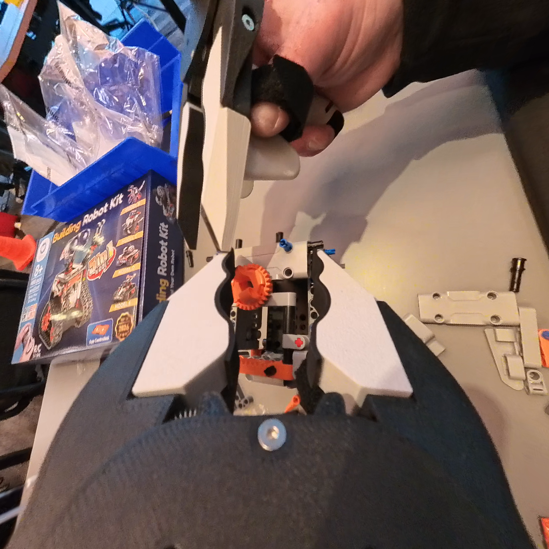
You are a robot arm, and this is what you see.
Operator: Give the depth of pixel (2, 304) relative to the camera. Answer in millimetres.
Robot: 947 mm
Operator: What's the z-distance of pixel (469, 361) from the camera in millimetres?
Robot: 165 mm
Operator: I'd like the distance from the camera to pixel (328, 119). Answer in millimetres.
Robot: 171 mm
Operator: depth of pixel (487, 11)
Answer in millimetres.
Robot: 128 mm
